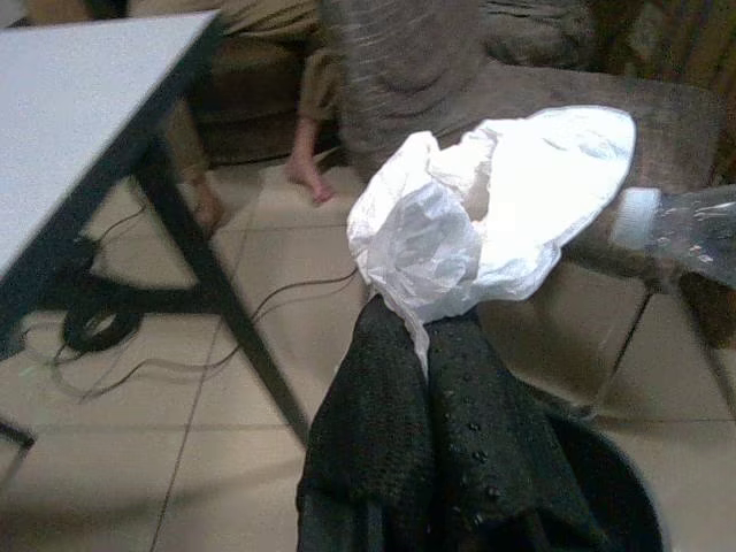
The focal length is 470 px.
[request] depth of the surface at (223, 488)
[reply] approximately 80.9 centimeters
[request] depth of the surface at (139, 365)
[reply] approximately 97.3 centimeters
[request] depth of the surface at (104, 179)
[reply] approximately 22.4 centimeters
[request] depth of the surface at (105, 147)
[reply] approximately 22.8 centimeters
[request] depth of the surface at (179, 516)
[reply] approximately 78.8 centimeters
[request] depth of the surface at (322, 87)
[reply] approximately 115.1 centimeters
